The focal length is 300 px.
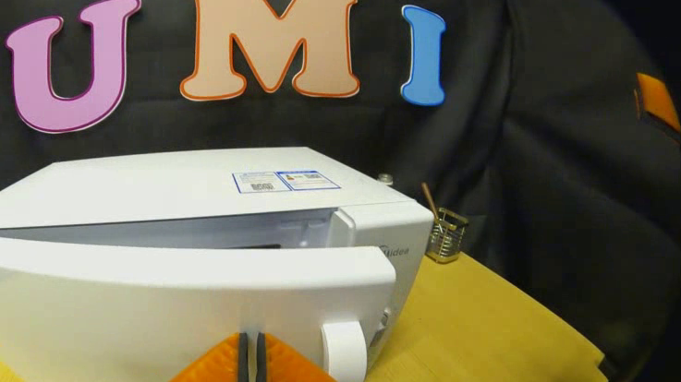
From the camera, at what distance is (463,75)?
684 millimetres

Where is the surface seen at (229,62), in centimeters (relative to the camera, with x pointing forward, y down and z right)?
(44.0, -25.8, -17.2)

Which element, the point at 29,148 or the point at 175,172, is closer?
the point at 175,172

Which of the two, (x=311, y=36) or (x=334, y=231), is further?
(x=311, y=36)

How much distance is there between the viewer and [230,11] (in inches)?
15.97

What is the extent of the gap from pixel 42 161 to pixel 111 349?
0.510 metres

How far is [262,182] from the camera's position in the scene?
0.219 m

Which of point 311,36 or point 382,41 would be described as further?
point 382,41

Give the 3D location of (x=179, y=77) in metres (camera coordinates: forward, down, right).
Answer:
(0.415, -0.231, -0.256)

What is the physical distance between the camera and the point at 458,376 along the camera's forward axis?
0.288 metres

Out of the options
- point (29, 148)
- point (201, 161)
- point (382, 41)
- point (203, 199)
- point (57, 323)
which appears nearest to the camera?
point (57, 323)

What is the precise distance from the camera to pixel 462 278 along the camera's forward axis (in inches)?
20.54

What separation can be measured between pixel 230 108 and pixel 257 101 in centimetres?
5.0

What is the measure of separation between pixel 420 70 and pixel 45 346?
78.0 centimetres

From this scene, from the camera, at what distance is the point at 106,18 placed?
0.312 metres

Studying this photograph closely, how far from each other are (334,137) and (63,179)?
0.474 m

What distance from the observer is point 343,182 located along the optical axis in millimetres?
239

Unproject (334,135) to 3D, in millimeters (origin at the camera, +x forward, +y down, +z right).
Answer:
(578, -125, -9)

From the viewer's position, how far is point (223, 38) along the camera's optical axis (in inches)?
16.49

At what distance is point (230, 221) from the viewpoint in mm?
156

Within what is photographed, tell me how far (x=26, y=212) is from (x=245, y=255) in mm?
164

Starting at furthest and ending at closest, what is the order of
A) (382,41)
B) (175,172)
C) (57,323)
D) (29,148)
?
(382,41) > (29,148) > (175,172) > (57,323)

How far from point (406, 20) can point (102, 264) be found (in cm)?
73.7
